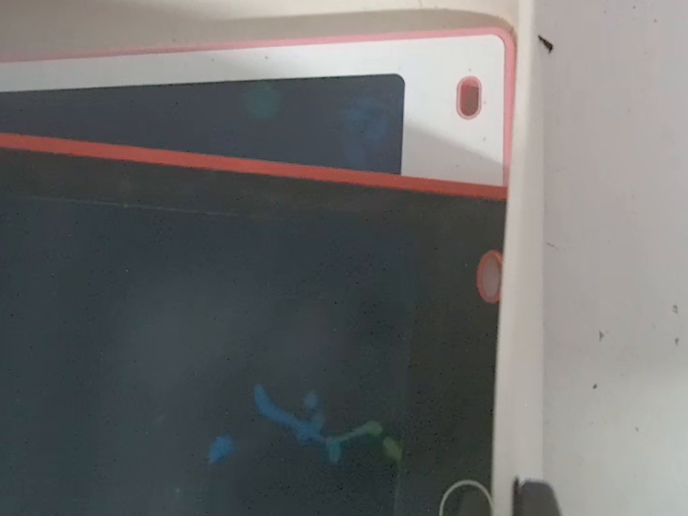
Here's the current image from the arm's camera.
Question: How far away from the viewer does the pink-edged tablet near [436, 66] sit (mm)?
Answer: The depth is 159 millimetres.

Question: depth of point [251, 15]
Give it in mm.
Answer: Depth: 178 millimetres.

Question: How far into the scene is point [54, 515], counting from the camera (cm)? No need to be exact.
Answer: That's 17 centimetres.

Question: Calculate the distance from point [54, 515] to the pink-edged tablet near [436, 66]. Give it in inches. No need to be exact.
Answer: Just about 5 inches.

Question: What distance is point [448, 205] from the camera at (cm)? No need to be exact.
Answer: It's about 15 centimetres away.

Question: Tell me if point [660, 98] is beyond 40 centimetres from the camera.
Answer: no

